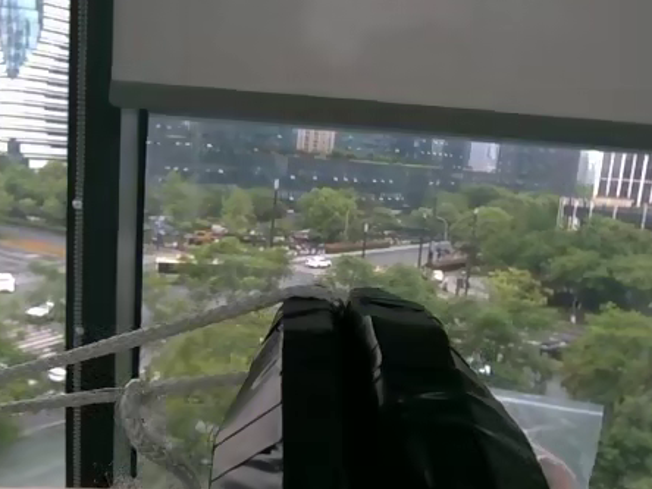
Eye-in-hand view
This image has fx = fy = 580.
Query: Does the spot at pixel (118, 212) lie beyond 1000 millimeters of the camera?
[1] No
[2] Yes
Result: [1]
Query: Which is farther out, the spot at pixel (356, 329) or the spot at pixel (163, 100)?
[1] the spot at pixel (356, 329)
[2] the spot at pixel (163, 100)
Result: [2]
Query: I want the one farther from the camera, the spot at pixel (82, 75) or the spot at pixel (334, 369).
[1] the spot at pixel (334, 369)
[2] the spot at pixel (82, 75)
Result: [2]
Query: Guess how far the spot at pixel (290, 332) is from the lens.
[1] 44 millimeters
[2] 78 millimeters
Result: [2]
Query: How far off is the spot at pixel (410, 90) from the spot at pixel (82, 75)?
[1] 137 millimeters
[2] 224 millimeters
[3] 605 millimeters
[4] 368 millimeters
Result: [4]
